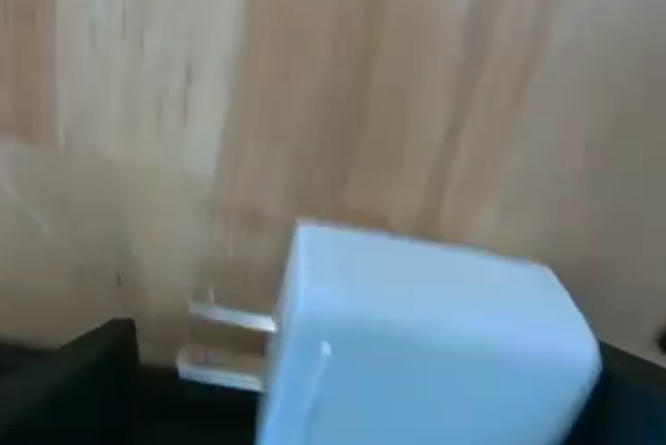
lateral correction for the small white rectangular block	right
